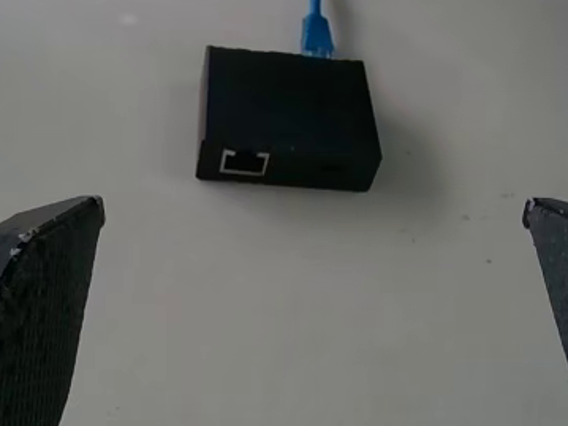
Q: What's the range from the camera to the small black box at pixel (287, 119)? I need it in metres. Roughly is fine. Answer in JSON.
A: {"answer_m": 0.21}
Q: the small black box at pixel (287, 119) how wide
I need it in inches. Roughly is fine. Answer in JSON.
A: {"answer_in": 2}
